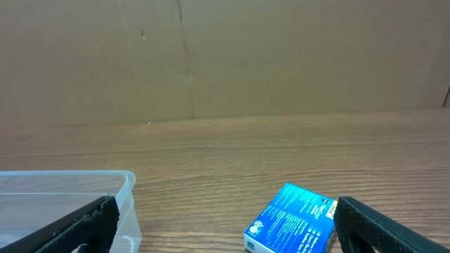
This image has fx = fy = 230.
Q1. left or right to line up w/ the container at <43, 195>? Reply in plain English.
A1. To bring the tool in line with the container at <43, 195>, nudge it left.

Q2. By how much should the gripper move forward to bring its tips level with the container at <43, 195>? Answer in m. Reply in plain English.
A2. Counting only the direction the gripper points, the container at <43, 195> is ahead of the jaw tips by 0.165 meters.

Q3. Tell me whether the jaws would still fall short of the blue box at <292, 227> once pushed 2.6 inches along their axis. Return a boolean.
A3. True

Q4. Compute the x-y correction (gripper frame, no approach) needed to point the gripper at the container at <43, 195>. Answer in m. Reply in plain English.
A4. The sideways and vertical offset from the gripper's axis to the container at <43, 195> is 0.245 meters to the left and 0.142 meters down.

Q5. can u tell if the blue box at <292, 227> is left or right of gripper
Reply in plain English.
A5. In this image, the blue box at <292, 227> sits on the gripper's right.

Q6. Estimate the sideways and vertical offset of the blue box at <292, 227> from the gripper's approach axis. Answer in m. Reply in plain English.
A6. Aligning the claw with the blue box at <292, 227> in the end effector's frame takes 0.081 meters to the right and 0.147 meters down.

